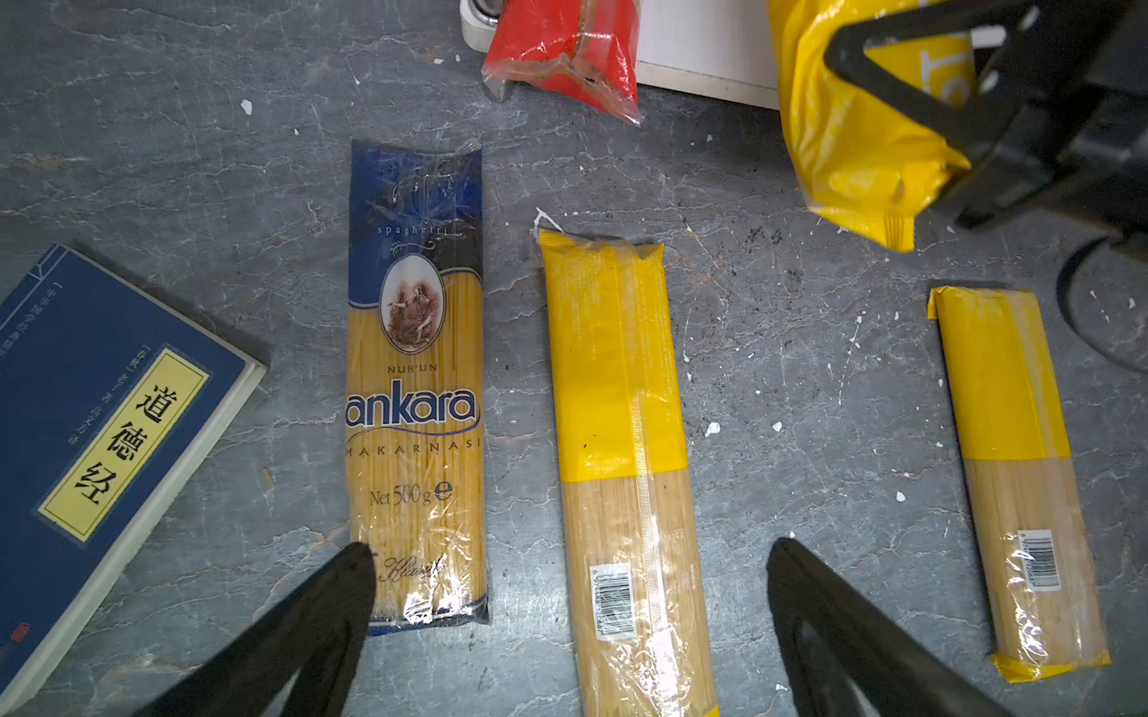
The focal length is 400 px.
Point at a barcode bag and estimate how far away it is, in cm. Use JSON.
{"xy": [623, 464], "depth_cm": 24.8}
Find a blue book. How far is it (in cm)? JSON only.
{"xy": [125, 389], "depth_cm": 21.8}
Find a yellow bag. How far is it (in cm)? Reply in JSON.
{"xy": [875, 165], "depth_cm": 17.3}
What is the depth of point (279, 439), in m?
0.241
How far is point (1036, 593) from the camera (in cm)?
28.6
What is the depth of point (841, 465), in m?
0.300
